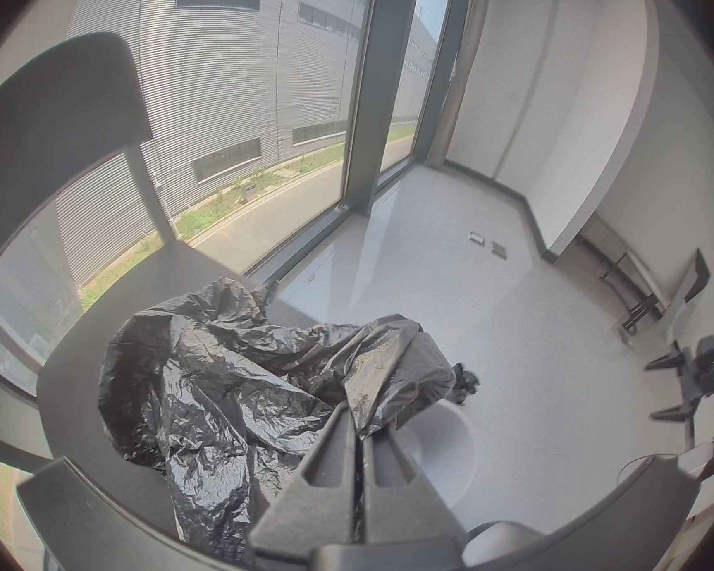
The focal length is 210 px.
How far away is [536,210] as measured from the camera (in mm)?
1679

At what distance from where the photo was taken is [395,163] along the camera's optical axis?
1801 mm

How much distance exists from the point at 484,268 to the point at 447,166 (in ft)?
5.93

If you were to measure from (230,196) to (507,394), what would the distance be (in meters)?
1.16

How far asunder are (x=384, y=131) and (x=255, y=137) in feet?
2.03

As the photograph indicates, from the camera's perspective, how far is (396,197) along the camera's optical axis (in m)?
1.47

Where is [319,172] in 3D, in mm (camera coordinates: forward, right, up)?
(894, -165, 511)

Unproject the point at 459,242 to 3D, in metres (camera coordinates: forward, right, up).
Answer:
(1.234, 0.625, 0.268)

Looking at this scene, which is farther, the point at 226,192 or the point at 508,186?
the point at 508,186

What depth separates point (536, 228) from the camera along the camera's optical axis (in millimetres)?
1581

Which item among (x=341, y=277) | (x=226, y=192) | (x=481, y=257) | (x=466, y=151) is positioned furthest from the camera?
(x=466, y=151)

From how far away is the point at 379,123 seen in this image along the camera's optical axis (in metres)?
0.84

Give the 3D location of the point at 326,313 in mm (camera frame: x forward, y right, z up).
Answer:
(773, -110, -101)

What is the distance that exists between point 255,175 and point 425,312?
78.9 cm

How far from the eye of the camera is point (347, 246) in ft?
3.38

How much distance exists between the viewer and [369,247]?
1053mm

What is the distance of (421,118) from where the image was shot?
1.81 meters

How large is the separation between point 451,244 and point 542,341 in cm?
72.2

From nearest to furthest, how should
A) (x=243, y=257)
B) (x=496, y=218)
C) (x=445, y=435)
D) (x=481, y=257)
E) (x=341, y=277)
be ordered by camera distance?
(x=445, y=435)
(x=243, y=257)
(x=341, y=277)
(x=481, y=257)
(x=496, y=218)

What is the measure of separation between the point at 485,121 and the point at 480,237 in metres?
1.58

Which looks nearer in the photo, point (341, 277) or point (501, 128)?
point (341, 277)

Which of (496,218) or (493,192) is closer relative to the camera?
(496,218)

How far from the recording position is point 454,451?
37.3cm
